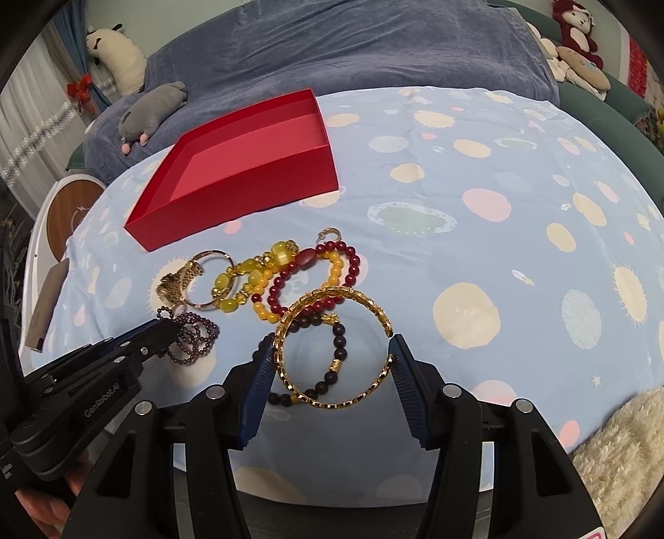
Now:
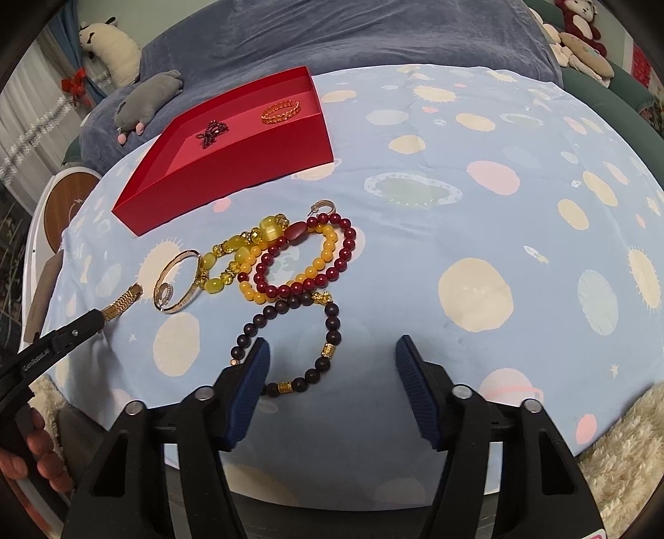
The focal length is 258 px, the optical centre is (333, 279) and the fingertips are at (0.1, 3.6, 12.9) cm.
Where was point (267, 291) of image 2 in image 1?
[280, 312]
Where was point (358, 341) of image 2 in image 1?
[361, 358]
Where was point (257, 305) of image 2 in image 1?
[271, 324]
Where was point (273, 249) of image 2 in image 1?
[284, 273]
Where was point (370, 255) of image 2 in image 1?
[372, 281]
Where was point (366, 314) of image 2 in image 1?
[368, 334]
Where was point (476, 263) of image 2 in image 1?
[467, 287]
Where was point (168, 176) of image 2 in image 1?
[180, 197]
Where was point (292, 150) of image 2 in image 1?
[300, 178]
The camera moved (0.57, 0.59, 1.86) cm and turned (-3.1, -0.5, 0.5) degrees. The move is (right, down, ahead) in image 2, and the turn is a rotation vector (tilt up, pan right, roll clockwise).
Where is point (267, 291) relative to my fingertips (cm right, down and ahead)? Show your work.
Same point in image 1: (280, 312)
Lens distortion: small
With the camera's turn undone = (280, 312) rotated by (3.1, 0.5, -0.5) degrees = (283, 298)
Parallax in x = 283 - 267 = 16 px
Pixels from centre = 283 - 333 = -50 px
Depth = (focal length * move right - pixels from centre * move ahead) / parallax = (258 * 0.57 - (-50) * 1.86) / 16 = (147.06 - (-93)) / 16 = 240.06 / 16 = 15.0 cm
Right of the camera = (x - centre x) * depth / focal length = (267 - 333) * 15.0 / 258 = -3.8 cm
Down from the camera = (y - centre y) * depth / focal length = (291 - 279) * 15.0 / 258 = 0.7 cm
Offset = (right, down, depth) - fingertips = (-3.8, 0.7, 15.0) - (0.1, 3.6, 12.9) = (-3.9, -2.9, 2.1) cm
If I closed now, would that point be between the fingertips? no
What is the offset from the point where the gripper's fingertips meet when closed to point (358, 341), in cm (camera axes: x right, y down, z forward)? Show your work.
Same point in image 1: (361, 358)
Lens distortion: small
With the camera's turn undone = (361, 358) rotated by (3.1, 0.5, -0.5) degrees = (363, 343)
Parallax in x = 363 - 358 = 5 px, too small to triangulate
Estimated depth: about 13.4 cm
Right of the camera = (x - centre x) * depth / focal length = (358 - 333) * 13.4 / 258 = 1.3 cm
Down from the camera = (y - centre y) * depth / focal length = (341 - 279) * 13.4 / 258 = 3.2 cm
Offset = (right, down, depth) - fingertips = (1.3, 3.2, 13.4) - (0.1, 3.6, 12.9) = (1.2, -0.4, 0.5) cm
If I closed now, would that point be between the fingertips? maybe
